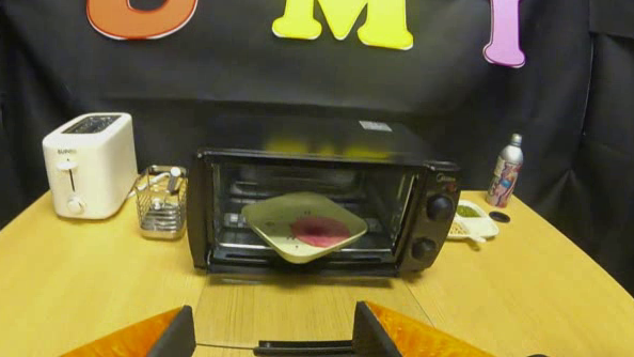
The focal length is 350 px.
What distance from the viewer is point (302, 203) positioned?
0.499 m

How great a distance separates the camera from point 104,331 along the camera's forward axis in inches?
11.15

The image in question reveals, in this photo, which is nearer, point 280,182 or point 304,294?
point 304,294

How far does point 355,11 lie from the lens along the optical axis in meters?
0.678

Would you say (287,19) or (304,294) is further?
(287,19)

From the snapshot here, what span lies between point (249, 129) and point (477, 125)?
63.5 cm

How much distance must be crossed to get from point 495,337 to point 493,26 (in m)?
0.798

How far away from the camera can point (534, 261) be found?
1.653 ft

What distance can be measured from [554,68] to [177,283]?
1090 millimetres

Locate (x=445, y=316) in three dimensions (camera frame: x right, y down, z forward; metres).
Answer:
(0.166, 0.197, 0.378)

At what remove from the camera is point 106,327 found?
0.290 metres

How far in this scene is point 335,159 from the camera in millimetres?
367

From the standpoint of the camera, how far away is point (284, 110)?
27.98 inches

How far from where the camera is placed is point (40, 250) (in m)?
0.365

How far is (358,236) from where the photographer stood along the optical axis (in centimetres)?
44.1

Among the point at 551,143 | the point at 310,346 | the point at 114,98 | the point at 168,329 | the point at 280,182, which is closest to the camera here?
the point at 168,329

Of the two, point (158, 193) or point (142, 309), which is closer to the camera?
point (142, 309)

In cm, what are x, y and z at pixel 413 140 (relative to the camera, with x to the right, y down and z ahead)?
(14.3, -6.2, 48.7)

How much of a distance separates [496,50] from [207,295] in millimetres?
885

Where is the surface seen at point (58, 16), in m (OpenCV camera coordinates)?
(-0.556, -0.405, 0.504)

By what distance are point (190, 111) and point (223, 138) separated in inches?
13.12

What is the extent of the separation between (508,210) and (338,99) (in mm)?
476

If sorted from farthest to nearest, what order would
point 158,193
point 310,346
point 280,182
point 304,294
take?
point 280,182 → point 158,193 → point 304,294 → point 310,346
